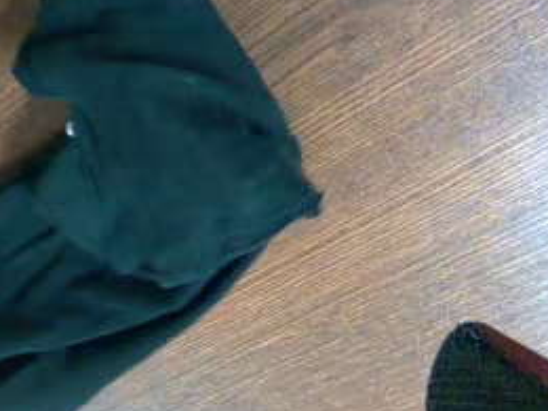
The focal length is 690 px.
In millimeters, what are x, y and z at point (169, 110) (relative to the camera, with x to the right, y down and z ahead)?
(-48, -42, 307)

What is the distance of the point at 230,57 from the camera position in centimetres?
30.4

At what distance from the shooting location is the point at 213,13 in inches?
11.82

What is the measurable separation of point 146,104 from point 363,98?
0.095m

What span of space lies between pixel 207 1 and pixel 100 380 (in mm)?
202

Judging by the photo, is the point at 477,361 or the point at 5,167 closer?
the point at 477,361

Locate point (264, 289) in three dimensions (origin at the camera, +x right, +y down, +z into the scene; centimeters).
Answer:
(-0.6, 4.1, 33.7)

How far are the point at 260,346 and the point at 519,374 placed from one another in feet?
0.882

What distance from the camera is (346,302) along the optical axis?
13.24 inches

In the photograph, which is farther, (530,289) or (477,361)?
(530,289)

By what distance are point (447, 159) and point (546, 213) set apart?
49mm

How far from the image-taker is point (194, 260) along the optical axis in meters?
0.329

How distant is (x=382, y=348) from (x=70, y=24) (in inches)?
8.37

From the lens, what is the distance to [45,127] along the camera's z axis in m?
0.321

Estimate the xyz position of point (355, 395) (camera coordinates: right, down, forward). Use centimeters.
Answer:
(3.9, 9.5, 35.0)

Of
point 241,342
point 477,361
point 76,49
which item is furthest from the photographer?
point 241,342

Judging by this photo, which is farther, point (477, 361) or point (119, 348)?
point (119, 348)

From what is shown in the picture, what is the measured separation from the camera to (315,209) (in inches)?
12.76

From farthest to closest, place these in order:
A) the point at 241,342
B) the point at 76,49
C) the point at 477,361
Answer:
the point at 241,342 > the point at 76,49 > the point at 477,361

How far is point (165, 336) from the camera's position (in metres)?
0.345

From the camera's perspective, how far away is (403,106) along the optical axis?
1.018 feet

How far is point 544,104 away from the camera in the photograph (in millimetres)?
307

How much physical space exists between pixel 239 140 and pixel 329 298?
0.292 feet
